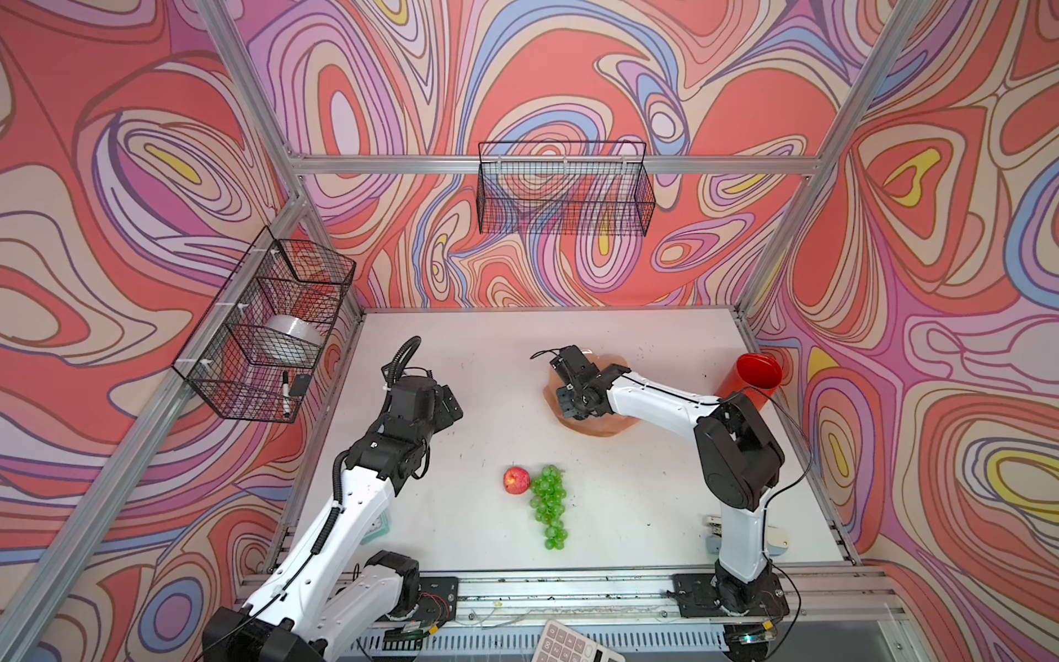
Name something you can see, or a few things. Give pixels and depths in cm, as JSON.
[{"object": "green grape bunch", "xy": [547, 488], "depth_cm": 82.5}, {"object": "silver tape roll", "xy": [285, 340], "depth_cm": 71.2}]
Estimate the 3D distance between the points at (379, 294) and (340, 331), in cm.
15.8
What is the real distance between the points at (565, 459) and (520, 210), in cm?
63.0
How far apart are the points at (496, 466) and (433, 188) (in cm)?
68.2
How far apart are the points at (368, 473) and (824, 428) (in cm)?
98.9
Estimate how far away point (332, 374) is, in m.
1.13
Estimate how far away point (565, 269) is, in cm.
117.7
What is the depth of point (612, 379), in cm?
68.7
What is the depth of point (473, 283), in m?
1.22
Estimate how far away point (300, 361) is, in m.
0.76
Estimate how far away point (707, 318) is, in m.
1.26
